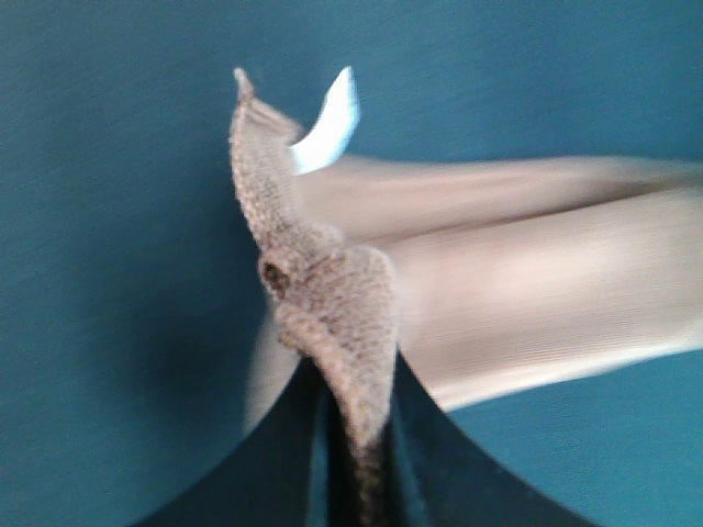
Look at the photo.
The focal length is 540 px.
Input: Need the closer of the point at 34,163 and the point at 365,444 to the camera.
Output: The point at 365,444
Input: quick q: the point at 136,108 under 6.3 inches from the cam? (Y/N)
Output: N
Input: Calculate the distance from the point at 31,37 to the point at 43,125. Report lengths in inches.
Output: 1.5 inches
Input: How much is the distance from the point at 419,126 to the point at 34,163 in inches?
Output: 7.0 inches
Input: Are the camera and the point at 43,125 separated by more than 5 inches? (Y/N)
Output: Y
